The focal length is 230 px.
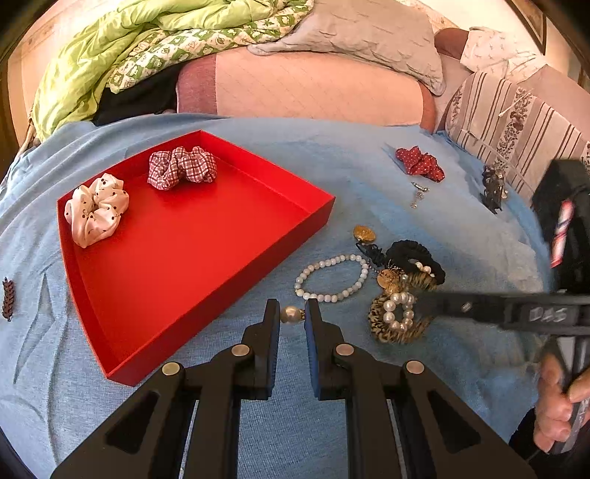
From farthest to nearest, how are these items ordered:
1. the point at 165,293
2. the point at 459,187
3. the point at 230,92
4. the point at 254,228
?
the point at 230,92 → the point at 459,187 → the point at 254,228 → the point at 165,293

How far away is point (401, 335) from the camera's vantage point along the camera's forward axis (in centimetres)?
15.3

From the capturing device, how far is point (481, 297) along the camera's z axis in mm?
101

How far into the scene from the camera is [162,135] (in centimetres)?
34.1

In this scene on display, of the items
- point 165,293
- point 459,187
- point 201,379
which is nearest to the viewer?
point 201,379

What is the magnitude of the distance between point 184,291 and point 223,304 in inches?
1.49

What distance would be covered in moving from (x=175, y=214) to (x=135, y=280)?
85 millimetres

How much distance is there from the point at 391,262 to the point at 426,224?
4.47 inches

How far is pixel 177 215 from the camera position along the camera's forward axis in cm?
21.3

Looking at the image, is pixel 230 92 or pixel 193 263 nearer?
pixel 193 263

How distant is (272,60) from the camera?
0.424 meters

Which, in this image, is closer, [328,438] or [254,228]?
[328,438]

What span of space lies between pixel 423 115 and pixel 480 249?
1.863ft

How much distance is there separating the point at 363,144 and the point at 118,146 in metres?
0.475

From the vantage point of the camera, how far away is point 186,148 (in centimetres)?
29.1

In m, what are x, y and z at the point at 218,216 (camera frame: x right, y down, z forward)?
(-0.076, -0.023, 0.220)

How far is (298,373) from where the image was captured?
13.3 centimetres

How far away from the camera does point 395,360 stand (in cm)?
14.4

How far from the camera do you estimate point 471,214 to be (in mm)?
312

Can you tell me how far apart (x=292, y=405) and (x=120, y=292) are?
0.160m

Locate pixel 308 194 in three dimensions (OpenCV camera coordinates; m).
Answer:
(0.014, -0.047, 0.234)

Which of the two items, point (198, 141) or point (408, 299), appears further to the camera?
point (198, 141)

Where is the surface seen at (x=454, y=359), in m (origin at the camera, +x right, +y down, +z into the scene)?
(0.138, 0.101, 0.141)
